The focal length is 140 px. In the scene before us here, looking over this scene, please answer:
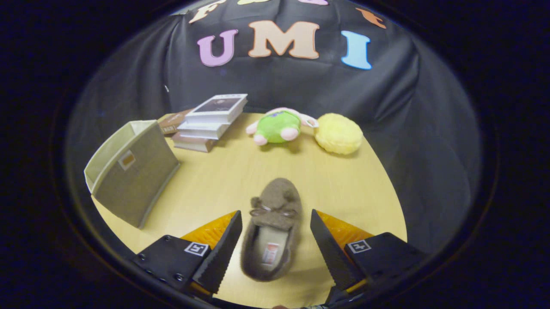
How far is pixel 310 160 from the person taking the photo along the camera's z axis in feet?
1.31

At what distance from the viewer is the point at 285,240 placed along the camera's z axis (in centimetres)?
18.3

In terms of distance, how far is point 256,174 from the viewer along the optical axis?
1.146 ft

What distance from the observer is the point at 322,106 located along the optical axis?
2.341 ft

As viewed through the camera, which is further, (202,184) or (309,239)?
(202,184)

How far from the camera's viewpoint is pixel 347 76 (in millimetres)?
553

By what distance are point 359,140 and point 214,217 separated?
44.7 centimetres

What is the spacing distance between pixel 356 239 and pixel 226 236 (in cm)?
10.0

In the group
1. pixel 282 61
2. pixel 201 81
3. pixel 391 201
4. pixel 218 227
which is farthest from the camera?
pixel 201 81

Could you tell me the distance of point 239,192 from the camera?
0.30 metres

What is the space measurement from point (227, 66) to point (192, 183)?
30.57 inches

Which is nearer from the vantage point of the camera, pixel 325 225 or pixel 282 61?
pixel 325 225

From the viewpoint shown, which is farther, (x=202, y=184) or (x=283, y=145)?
(x=283, y=145)

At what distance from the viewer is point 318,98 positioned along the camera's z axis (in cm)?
68.7

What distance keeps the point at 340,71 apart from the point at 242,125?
0.60m

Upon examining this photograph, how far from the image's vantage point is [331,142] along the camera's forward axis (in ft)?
1.33

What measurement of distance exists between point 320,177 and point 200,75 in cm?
98.1

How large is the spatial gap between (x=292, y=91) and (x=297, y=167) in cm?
55.5

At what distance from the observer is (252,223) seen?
199 millimetres

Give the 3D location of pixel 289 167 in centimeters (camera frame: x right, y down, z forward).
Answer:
(3.0, 2.3, 37.4)

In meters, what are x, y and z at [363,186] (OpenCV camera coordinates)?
(0.228, 0.080, 0.323)

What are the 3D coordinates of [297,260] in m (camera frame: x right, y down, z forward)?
(0.033, 0.204, 0.186)

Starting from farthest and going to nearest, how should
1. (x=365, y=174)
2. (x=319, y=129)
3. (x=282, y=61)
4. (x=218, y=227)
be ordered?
(x=282, y=61), (x=319, y=129), (x=365, y=174), (x=218, y=227)
